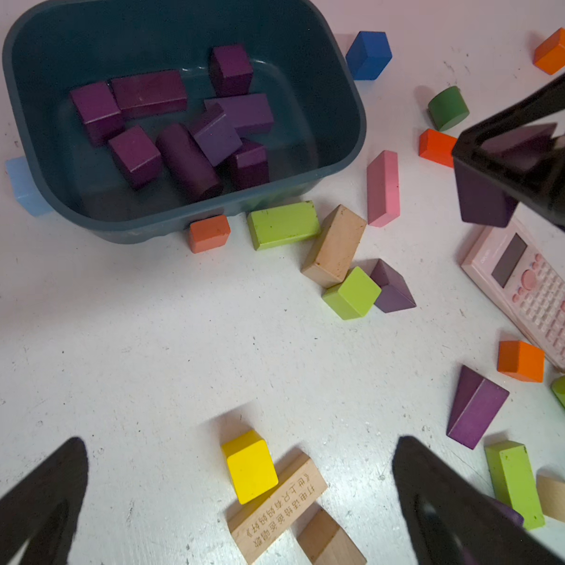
For an arm entering from the right edge of the camera's view, which of the pink calculator or the lime cube seen at <351, 293> is first in line? the pink calculator
If a marble started at the pink calculator and rolled straight toward the right edge of the photo, would it cross the photo's centre line? no
